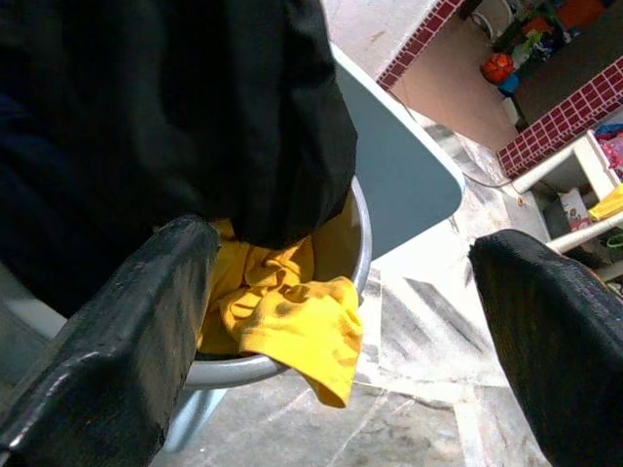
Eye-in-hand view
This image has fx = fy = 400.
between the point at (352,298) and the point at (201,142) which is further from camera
Of the point at (352,298) and the point at (201,142), the more distant from the viewpoint is the point at (352,298).

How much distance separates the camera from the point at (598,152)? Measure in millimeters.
The z-distance from the camera to the point at (598,152) is 1680 mm.

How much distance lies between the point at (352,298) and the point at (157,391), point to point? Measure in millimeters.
In the real scene, the point at (352,298) and the point at (157,391) are separated by 266 mm, point to point.

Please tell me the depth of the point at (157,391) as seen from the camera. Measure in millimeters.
Measured from the camera, the point at (157,391) is 70 mm away.

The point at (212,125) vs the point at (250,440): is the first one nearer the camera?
Yes

